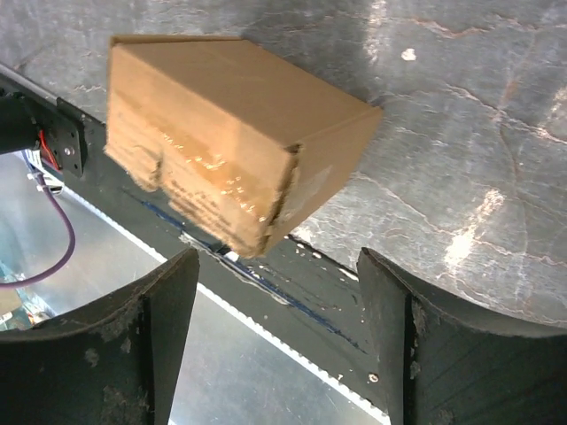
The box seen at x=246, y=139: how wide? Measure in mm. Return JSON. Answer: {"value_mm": 133}
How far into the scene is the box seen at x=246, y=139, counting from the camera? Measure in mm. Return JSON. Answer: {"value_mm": 138}
